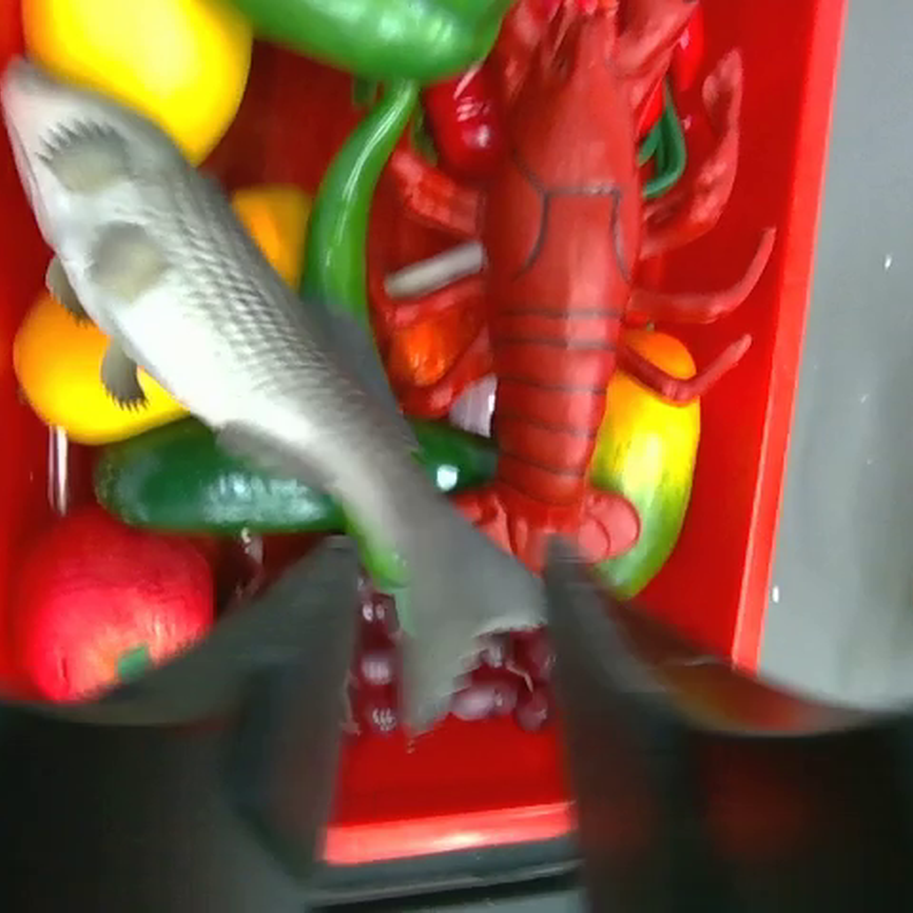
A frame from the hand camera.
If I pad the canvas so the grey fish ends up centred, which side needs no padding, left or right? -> right
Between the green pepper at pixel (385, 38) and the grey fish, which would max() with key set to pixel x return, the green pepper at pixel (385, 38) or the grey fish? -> the green pepper
